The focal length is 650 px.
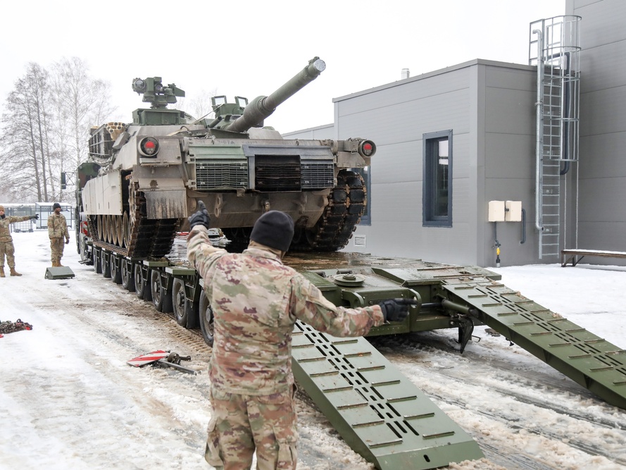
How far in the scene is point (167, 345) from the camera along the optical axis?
7526 mm

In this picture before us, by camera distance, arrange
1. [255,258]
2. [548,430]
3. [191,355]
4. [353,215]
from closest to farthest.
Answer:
[255,258] → [548,430] → [191,355] → [353,215]

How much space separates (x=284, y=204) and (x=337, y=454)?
5707mm

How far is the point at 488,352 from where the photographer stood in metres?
7.21

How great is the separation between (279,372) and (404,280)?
12.8 feet

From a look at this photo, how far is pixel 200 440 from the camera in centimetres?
449

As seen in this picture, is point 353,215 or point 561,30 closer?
point 353,215

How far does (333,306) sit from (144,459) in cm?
183

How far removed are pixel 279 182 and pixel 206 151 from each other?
1.07 m

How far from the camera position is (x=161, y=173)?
8.73 m

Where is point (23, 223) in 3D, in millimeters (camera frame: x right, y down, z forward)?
(-17651, -687, 39802)

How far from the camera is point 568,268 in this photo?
1479 cm

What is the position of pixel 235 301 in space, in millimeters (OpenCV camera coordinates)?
(-373, 322, 3134)

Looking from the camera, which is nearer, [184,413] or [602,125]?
[184,413]

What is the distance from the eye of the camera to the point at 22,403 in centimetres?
530

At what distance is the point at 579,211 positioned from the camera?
51.4 ft

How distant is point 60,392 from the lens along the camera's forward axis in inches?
221

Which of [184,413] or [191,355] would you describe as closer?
[184,413]

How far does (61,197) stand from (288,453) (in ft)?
128

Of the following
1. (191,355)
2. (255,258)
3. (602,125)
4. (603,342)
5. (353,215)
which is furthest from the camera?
(602,125)

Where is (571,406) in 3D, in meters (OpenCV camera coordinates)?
(2.10, 1.40, 5.27)

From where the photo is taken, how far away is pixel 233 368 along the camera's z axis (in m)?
3.14

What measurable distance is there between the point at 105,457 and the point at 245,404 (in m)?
1.57
